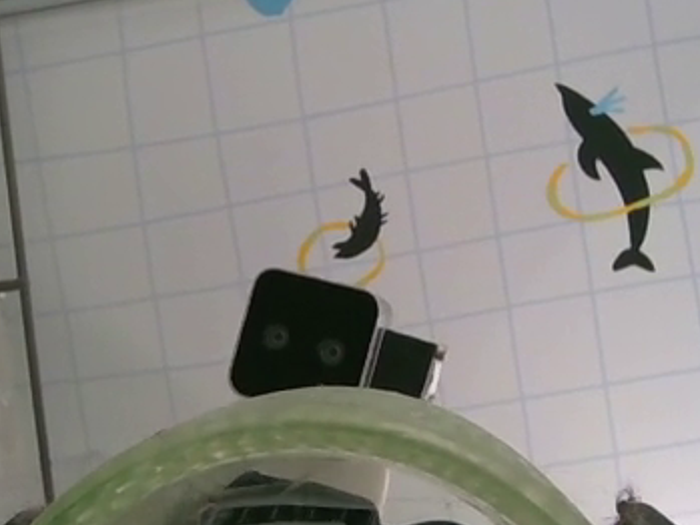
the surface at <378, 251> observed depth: 73.6 cm.
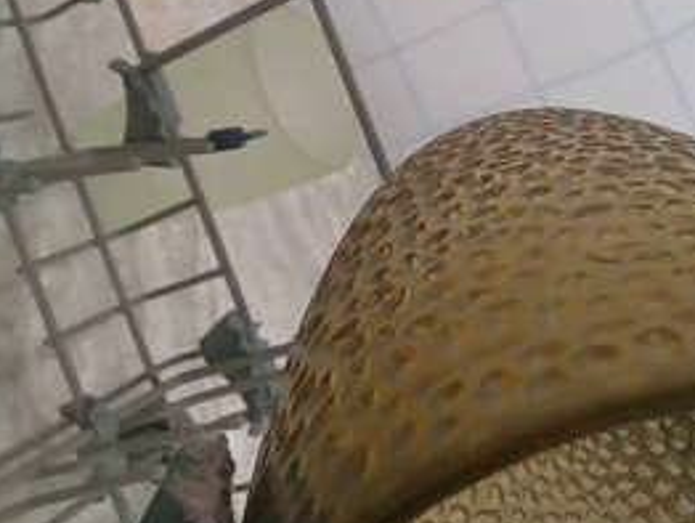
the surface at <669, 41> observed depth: 71.1 cm.
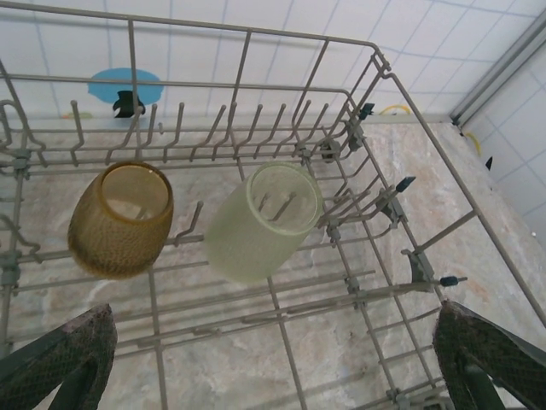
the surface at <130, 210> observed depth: 21.5 cm.
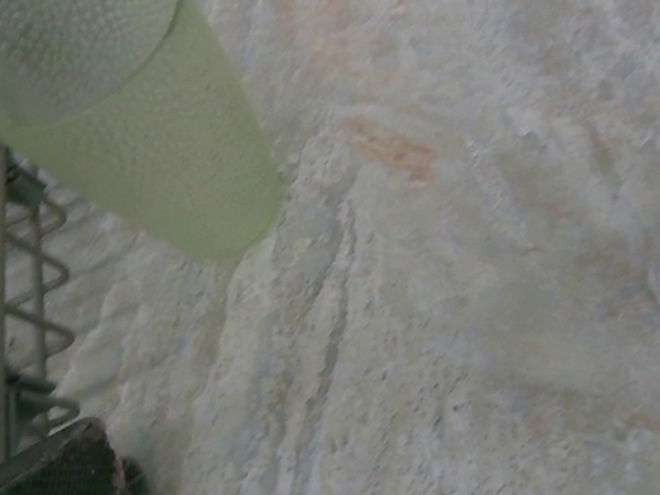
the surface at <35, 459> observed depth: 8.2 cm.
